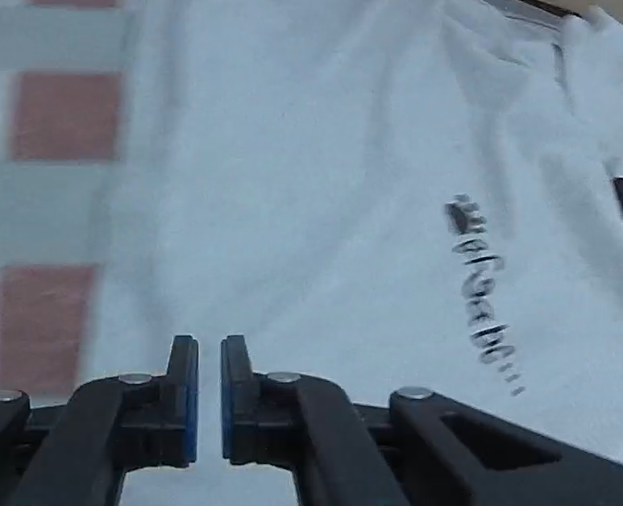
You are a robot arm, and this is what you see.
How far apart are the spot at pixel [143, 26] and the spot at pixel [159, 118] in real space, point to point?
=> about 7.9 cm
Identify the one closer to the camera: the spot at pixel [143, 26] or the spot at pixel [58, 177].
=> the spot at pixel [58, 177]
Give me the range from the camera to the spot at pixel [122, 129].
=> about 32.8 cm
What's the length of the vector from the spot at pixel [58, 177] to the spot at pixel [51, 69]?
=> about 7.9 cm
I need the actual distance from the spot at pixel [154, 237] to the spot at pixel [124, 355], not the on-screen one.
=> about 6.7 cm
